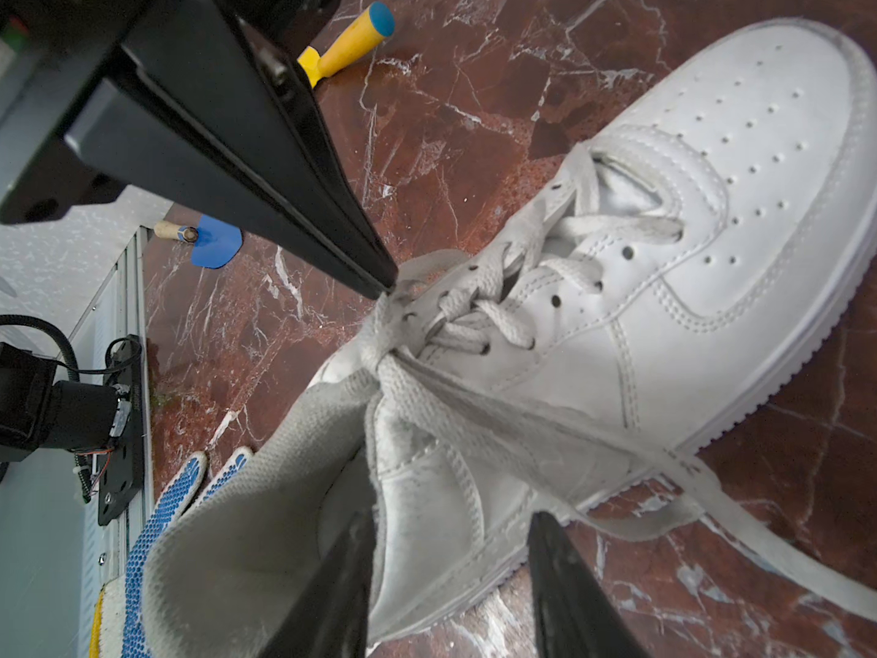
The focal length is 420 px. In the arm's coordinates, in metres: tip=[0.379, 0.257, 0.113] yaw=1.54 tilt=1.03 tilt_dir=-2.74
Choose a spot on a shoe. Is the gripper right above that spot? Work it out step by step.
Shoe: at (528, 383)
Where the gripper would land: (510, 521)
Error right in the image ≈ 0.013 m
Error up in the image ≈ 0.033 m
Image right, in the arm's axes = (cos(yaw), sin(yaw)) = (cos(1.54), sin(1.54)) = (0.031, 1.000)
Image up, in the arm's axes = (-sin(yaw), cos(yaw)) = (-1.000, 0.031)
Move = error right · image right + error up · image up = 0.013 · (0.031, 1.000) + 0.033 · (-1.000, 0.031) = (-0.033, 0.014) m
Target = tip + move = (0.379, 0.257) + (-0.033, 0.014) = (0.346, 0.271) m
Length of the move = √((-0.033)² + 0.014²) = 0.036 m
Lined up (within 0.02 m)? 0.036 ≥ 0.02, so no
